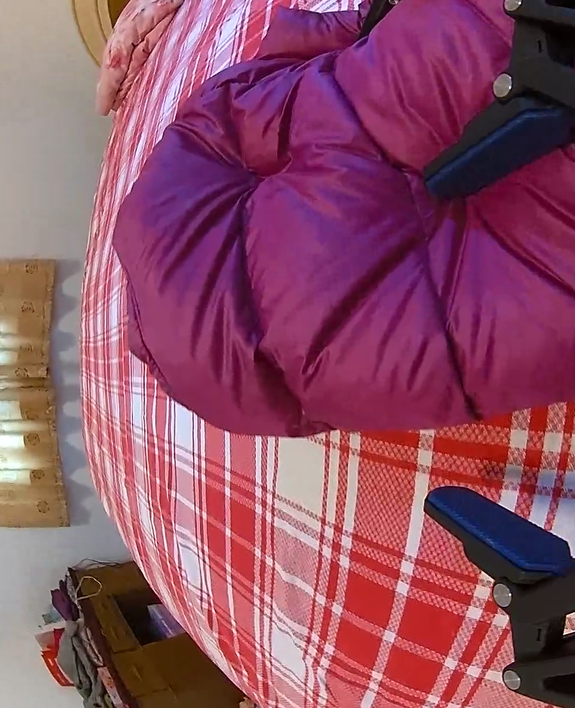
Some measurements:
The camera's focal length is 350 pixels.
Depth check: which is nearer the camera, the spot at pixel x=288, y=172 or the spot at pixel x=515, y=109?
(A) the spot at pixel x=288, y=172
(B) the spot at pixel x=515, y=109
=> B
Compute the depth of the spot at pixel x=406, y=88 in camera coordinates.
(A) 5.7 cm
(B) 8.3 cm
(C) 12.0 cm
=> B
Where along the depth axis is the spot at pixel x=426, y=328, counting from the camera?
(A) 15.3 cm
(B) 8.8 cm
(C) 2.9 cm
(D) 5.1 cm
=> B
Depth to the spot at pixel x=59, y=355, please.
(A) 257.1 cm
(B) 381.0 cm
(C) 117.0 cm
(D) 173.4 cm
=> D
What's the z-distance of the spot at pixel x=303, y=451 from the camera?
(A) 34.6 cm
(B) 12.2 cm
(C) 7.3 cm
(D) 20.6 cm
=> D
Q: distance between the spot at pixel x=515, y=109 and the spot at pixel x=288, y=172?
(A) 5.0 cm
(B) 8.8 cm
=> B
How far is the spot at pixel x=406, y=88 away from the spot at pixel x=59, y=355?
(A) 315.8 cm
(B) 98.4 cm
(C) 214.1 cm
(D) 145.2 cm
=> C
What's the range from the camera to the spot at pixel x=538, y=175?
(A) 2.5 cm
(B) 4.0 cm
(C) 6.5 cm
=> C
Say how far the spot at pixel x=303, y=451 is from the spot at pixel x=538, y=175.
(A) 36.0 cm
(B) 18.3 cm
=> B
